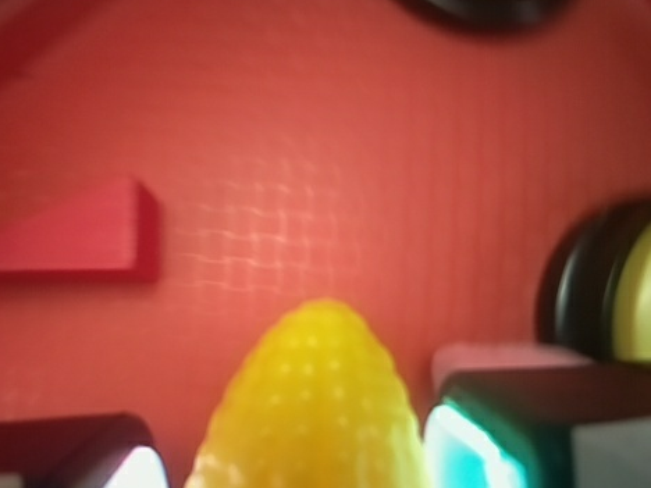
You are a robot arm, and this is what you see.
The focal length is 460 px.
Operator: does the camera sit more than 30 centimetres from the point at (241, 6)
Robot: No.
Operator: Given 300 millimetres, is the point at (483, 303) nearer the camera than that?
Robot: Yes.
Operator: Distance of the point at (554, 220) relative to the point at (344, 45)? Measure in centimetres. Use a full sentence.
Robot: Between the point at (344, 45) and the point at (554, 220), the distance is 9.4 centimetres.
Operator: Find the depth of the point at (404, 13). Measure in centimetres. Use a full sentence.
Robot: The point at (404, 13) has a depth from the camera of 16.7 centimetres.
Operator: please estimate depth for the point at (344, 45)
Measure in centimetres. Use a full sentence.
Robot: From the lens, the point at (344, 45) is about 16.2 centimetres away.
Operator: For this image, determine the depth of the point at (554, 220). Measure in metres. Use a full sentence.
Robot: The depth of the point at (554, 220) is 0.161 metres.
